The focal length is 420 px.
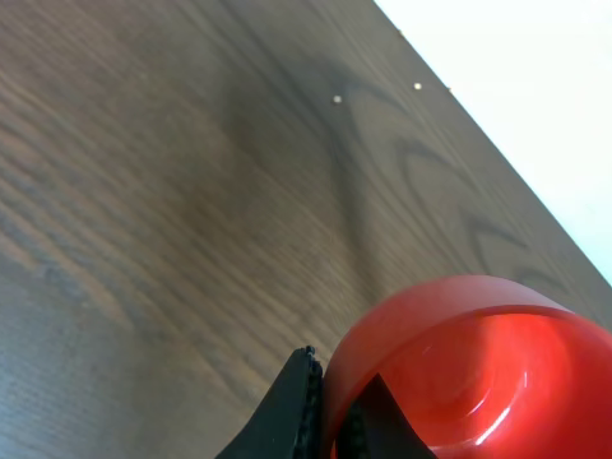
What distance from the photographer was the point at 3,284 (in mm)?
234

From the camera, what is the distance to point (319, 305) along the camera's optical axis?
0.32 metres

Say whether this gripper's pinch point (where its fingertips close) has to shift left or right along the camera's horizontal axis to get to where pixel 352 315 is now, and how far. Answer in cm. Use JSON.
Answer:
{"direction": "right", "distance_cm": 3.3}

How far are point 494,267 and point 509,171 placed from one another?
0.377 feet

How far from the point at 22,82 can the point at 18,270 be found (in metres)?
0.11

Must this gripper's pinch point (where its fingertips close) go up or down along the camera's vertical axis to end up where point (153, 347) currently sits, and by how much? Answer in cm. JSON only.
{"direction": "down", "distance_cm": 4.0}

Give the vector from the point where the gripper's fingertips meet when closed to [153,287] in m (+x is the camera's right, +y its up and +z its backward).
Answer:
(-0.101, -0.003, -0.174)

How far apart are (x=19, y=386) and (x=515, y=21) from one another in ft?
1.41

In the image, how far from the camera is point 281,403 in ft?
0.23

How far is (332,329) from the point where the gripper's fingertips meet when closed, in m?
0.23

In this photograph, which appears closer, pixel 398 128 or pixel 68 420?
pixel 68 420

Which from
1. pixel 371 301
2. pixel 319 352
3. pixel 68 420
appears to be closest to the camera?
pixel 68 420

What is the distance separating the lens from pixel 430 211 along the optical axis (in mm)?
388

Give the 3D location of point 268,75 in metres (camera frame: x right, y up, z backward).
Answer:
(-0.029, 0.120, -0.326)

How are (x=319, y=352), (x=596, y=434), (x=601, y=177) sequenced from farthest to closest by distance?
(x=601, y=177)
(x=319, y=352)
(x=596, y=434)

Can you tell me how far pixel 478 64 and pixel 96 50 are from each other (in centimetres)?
32.0

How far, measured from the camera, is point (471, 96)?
414 millimetres

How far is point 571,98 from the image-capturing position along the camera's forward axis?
1.175 ft

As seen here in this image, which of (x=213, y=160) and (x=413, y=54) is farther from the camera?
(x=413, y=54)

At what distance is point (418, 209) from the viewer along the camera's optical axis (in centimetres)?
38.2

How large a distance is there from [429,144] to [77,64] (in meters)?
0.29

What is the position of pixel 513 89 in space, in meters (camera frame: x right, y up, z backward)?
(0.199, 0.134, -0.382)

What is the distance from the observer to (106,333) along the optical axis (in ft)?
0.83

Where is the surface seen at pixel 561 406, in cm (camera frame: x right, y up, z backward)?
(6.4, -4.4, -9.8)

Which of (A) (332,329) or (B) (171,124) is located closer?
(B) (171,124)

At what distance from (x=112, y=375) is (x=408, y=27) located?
14.92 inches

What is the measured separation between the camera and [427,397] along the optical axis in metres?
0.10
